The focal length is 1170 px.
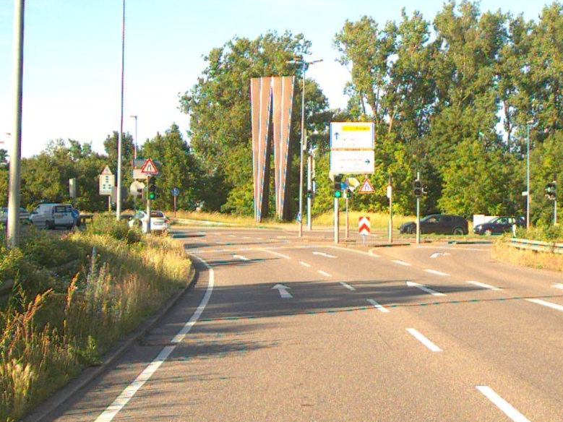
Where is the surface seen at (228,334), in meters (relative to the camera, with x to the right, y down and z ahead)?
(-0.71, 1.58, 15.69)

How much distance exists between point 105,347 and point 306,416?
474 cm

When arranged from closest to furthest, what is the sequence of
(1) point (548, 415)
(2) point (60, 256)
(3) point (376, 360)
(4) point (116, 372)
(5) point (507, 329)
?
(1) point (548, 415), (4) point (116, 372), (3) point (376, 360), (5) point (507, 329), (2) point (60, 256)

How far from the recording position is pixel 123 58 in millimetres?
45954

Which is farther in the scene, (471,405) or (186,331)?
(186,331)

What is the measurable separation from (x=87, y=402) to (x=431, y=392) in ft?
9.81

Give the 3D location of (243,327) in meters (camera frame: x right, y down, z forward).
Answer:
(-0.55, 1.60, 16.84)

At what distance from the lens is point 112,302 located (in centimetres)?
1573

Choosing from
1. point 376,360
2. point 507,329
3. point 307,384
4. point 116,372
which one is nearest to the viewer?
point 307,384

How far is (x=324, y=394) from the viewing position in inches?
403

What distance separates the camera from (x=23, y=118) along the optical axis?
54.6ft

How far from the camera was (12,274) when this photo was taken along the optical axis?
1266 cm

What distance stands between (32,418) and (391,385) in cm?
341

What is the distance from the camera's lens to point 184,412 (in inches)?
372

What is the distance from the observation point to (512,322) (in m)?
17.0

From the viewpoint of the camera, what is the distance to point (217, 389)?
10.6 meters

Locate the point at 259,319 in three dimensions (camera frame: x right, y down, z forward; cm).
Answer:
(-34, 159, 1801)

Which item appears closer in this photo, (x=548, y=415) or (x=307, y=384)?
(x=548, y=415)

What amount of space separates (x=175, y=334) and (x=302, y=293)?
28.4ft

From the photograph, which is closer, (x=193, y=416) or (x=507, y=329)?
(x=193, y=416)

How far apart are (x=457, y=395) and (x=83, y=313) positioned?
5.65 meters

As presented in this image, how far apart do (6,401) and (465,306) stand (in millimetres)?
12142

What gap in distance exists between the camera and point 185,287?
2495 centimetres
